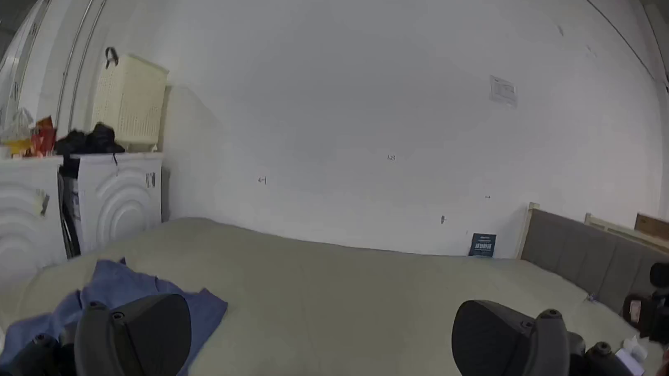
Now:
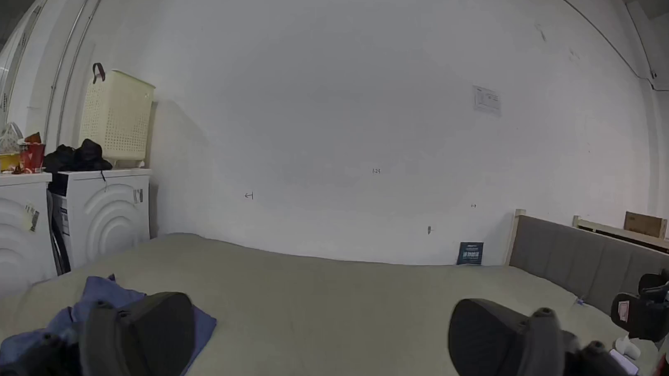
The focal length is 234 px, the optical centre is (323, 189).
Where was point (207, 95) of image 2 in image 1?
[220, 80]
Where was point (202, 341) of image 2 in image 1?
[210, 328]
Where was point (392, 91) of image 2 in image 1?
[408, 77]
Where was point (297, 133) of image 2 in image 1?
[312, 118]
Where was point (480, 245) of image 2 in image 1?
[493, 237]
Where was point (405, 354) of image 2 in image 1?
[417, 343]
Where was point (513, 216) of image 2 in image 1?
[526, 210]
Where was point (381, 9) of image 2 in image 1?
out of view
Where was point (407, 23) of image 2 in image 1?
[423, 11]
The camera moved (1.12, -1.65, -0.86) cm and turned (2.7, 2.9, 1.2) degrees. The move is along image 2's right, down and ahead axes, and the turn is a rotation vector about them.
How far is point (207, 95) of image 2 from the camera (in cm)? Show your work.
In image 1: (220, 80)
Lens distortion: too large to triangulate
Depth: about 115.6 cm
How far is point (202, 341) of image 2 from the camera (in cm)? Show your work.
In image 1: (210, 328)
Lens distortion: too large to triangulate
Depth: about 42.1 cm
